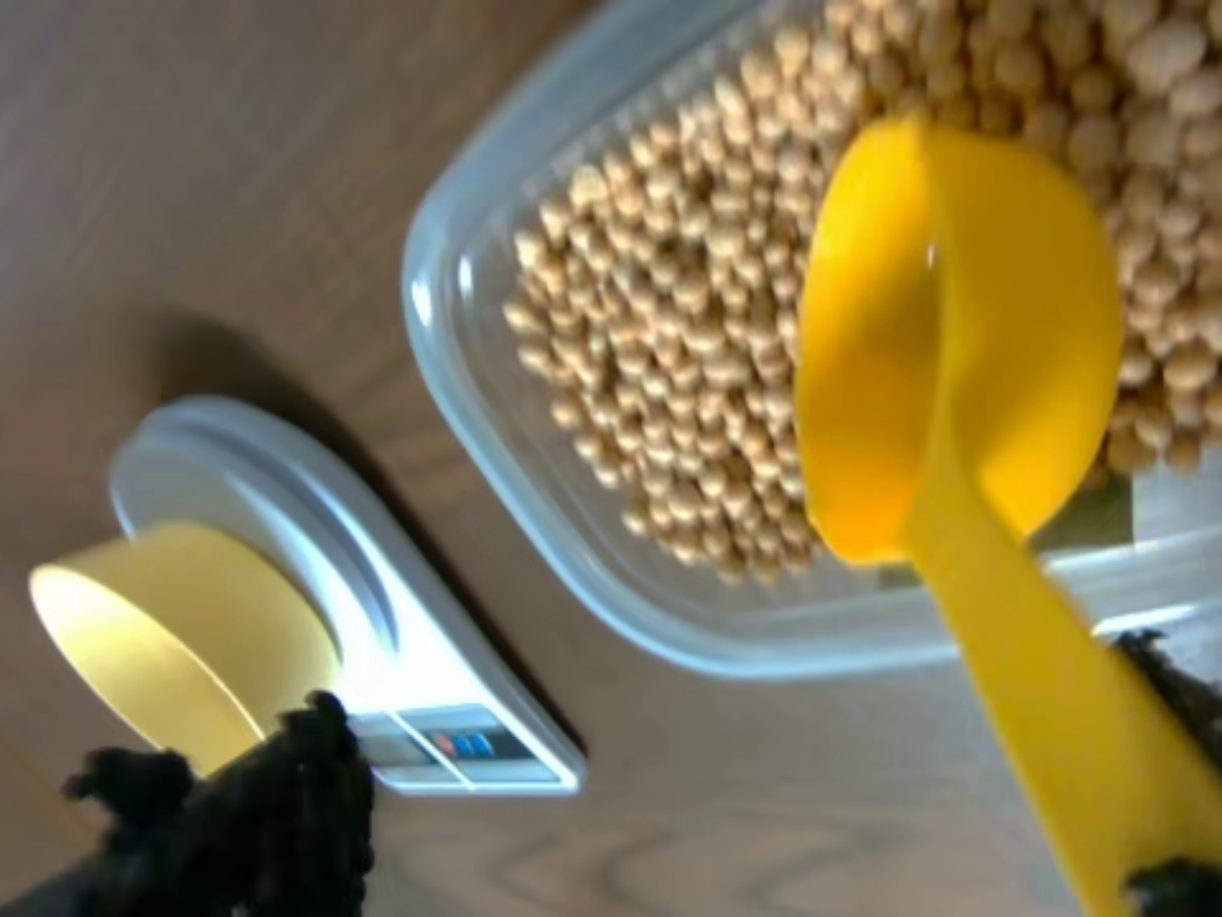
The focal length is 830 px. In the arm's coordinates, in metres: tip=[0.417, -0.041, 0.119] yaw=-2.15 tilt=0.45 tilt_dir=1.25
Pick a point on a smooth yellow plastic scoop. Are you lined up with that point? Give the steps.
Smooth yellow plastic scoop: pixel (973, 271)
Going straight down, the gripper lands at: (940, 347)
Gap right in the image ≈ 0.014 m
Gap up in the image ≈ 0.044 m
Image right, in the arm's axes = (cos(yaw), sin(yaw)) = (cos(-2.15), sin(-2.15)) = (-0.547, -0.837)
Image up, in the arm's axes = (-sin(yaw), cos(yaw)) = (0.837, -0.547)
Move = gap right × image right + gap up × image up = 0.014 × (-0.547, -0.837) + 0.044 × (0.837, -0.547) = (0.029, -0.036) m
Goal = tip + move = (0.417, -0.041) + (0.029, -0.036) = (0.446, -0.077) m
Length of the move = √(0.029² + (-0.036)²) = 0.046 m
Lined up (within 0.02 m)? 0.046 ≥ 0.02, so no
